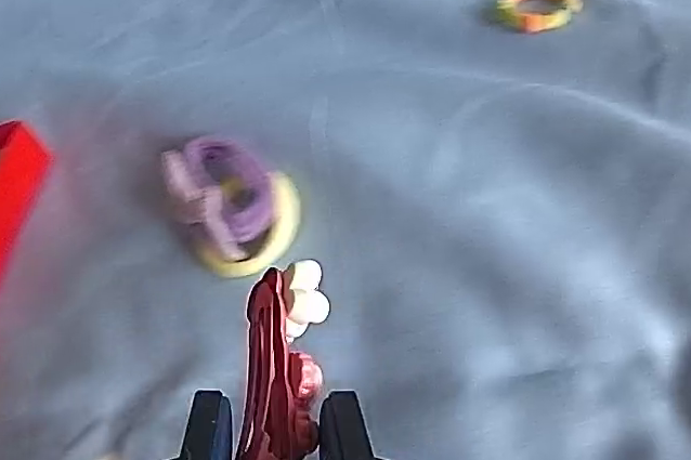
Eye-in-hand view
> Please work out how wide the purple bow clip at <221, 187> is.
3.2 centimeters.
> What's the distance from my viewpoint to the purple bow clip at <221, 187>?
21.4 centimeters.
